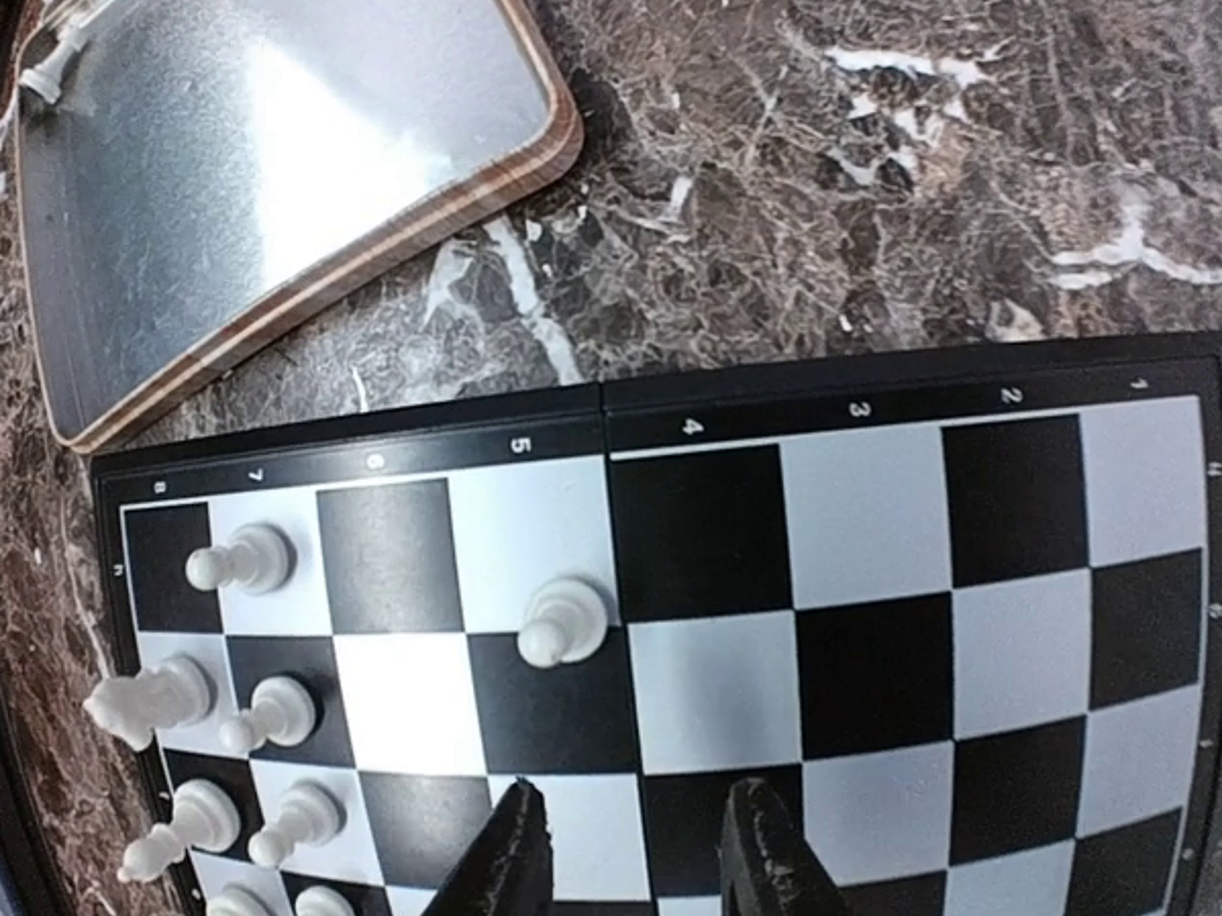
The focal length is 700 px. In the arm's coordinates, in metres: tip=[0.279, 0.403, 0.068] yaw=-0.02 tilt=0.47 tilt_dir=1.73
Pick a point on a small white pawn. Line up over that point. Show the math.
Small white pawn: at (207, 819)
Going straight down, the gripper lands at: (654, 726)
Offset right in the image ≈ -0.108 m
Offset up in the image ≈ -0.035 m
Image right, in the arm's axes = (cos(yaw), sin(yaw)) = (cos(-0.02), sin(-0.02)) = (1.000, -0.020)
Image up, in the arm's axes = (-sin(yaw), cos(yaw)) = (0.020, 1.000)
Move = offset right × image right + offset up × image up = -0.108 × (1.000, -0.020) + (-0.035) × (0.020, 1.000) = (-0.109, -0.033) m
Goal = tip + move = (0.279, 0.403) + (-0.109, -0.033) = (0.170, 0.370) m
Distance to move = √((-0.109)² + (-0.033)²) = 0.114 m
Lined up already (within 0.02 m)? 0.114 ≥ 0.02, so no
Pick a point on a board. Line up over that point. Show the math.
Board: at (919, 588)
Going straight down, the gripper lands at: (654, 726)
Offset right in the image ≈ 0.050 m
Offset up in the image ≈ 0.027 m
Image right, in the arm's axes = (cos(yaw), sin(yaw)) = (cos(-0.02), sin(-0.02)) = (1.000, -0.020)
Image up, in the arm's axes = (-sin(yaw), cos(yaw)) = (0.020, 1.000)
Move = offset right × image right + offset up × image up = 0.050 × (1.000, -0.020) + 0.027 × (0.020, 1.000) = (0.051, 0.026) m
Goal = tip + move = (0.279, 0.403) + (0.051, 0.026) = (0.330, 0.429) m
Distance to move = √(0.051² + 0.026²) = 0.057 m
Lined up already (within 0.02 m)? 0.057 ≥ 0.02, so no
